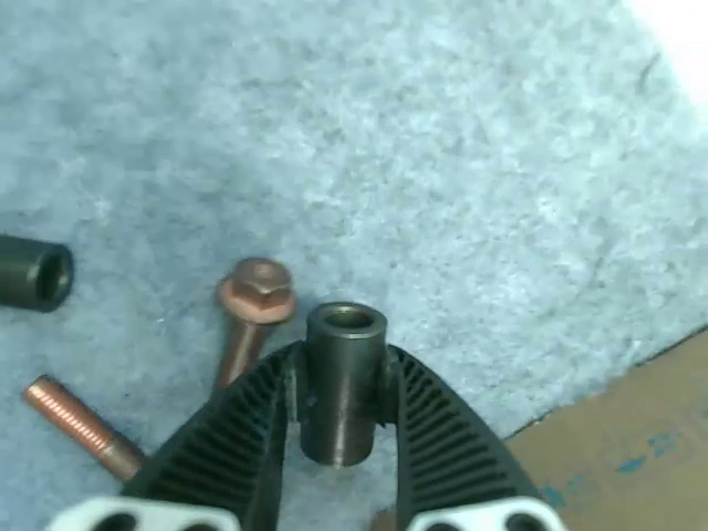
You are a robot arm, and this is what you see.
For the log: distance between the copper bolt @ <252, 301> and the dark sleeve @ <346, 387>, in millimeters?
That's roughly 31 millimeters.

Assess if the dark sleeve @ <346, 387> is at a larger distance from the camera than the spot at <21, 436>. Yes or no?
no

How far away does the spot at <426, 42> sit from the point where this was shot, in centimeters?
The camera is 11.2 centimeters from the spot at <426, 42>.

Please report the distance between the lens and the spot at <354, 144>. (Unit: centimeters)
12.0 centimeters from the camera.

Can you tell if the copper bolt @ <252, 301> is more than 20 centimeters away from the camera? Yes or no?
no

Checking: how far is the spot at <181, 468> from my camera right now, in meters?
The camera is 0.082 meters from the spot at <181, 468>.

